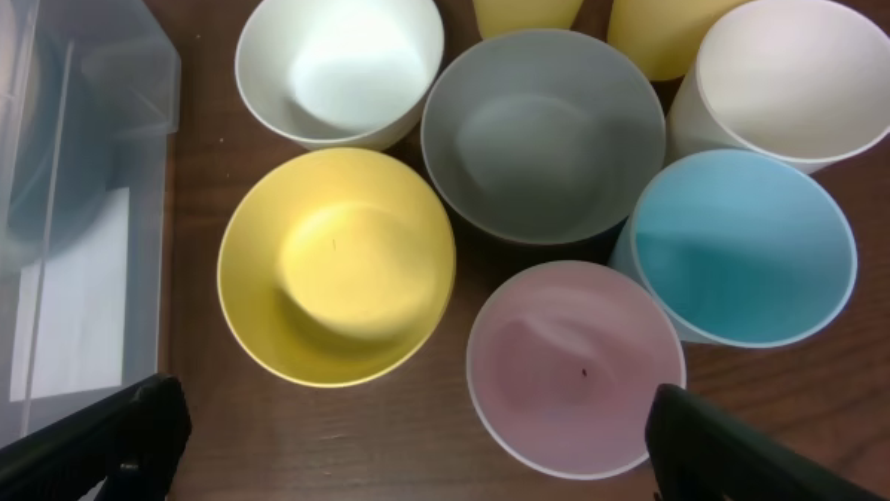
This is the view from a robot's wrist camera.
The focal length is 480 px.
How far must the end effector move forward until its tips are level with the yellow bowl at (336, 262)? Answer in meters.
About 0.177 m.

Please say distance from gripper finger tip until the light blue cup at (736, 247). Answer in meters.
About 0.210 m.

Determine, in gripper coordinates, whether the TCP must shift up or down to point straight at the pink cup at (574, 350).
Down.

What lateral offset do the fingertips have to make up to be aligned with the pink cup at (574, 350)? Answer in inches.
Right by 3.3 in.

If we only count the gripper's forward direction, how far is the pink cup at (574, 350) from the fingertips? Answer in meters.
About 0.132 m.

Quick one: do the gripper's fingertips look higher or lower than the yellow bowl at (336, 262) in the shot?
Lower.

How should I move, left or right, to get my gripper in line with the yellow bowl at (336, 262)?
Left.

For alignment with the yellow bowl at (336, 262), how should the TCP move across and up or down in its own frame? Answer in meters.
Left by 0.044 m, down by 0.055 m.

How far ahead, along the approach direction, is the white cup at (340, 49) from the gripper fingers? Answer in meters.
About 0.268 m.

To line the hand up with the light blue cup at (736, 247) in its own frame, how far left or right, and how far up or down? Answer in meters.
Right by 0.156 m, down by 0.026 m.

